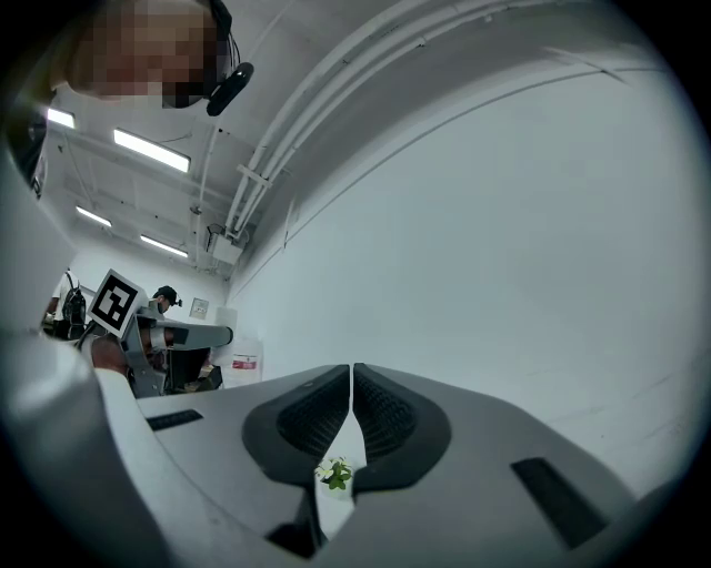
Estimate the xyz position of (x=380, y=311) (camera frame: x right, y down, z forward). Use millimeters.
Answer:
(88, 105, 533)

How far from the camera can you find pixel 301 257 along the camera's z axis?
1128 millimetres

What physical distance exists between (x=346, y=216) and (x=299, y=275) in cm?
48.3

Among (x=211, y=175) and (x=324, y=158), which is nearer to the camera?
(x=324, y=158)

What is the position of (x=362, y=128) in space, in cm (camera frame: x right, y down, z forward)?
(9.0, -144.9, 127.3)

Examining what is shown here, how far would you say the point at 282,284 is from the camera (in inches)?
48.75

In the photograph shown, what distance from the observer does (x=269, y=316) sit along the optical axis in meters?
1.25

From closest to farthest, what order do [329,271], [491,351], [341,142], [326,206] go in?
1. [491,351]
2. [329,271]
3. [326,206]
4. [341,142]

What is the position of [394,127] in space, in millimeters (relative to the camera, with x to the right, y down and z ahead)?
(288, -1056, 900)

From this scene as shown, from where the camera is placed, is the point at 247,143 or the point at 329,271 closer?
the point at 329,271

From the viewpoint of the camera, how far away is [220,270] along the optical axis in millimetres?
4223

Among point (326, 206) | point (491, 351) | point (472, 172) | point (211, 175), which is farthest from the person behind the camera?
point (211, 175)

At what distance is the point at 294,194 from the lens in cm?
193.9

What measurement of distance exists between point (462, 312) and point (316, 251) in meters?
0.85

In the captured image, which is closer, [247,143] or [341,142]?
[341,142]

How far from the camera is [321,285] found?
83.3cm

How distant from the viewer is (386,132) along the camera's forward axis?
3.140 feet

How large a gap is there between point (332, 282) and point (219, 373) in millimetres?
1917

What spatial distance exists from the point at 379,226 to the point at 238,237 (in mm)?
2704

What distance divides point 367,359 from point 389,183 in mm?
746

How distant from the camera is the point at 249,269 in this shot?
2568mm

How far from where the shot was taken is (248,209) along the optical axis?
1.85 meters

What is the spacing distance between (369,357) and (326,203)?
1.04 m
